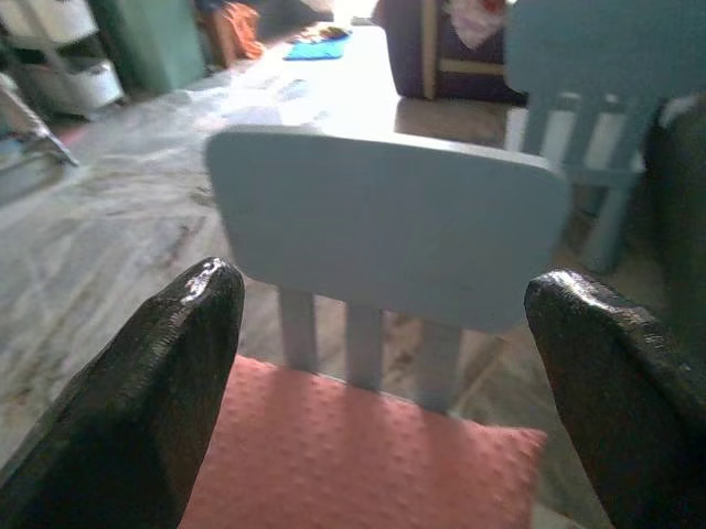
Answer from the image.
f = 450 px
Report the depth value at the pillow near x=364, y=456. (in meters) Roughly 0.458 m.
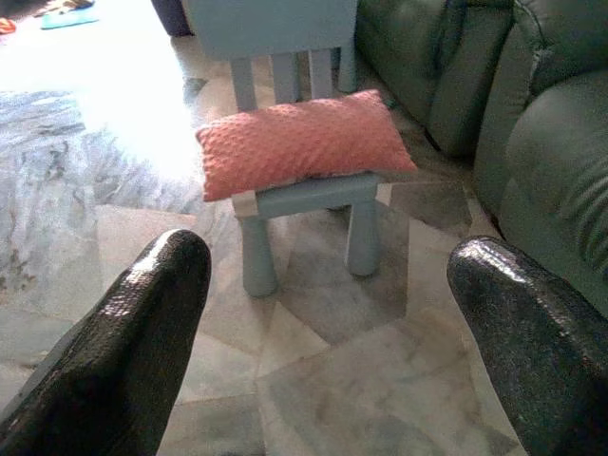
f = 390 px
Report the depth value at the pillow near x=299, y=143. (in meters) Roughly 0.747 m.
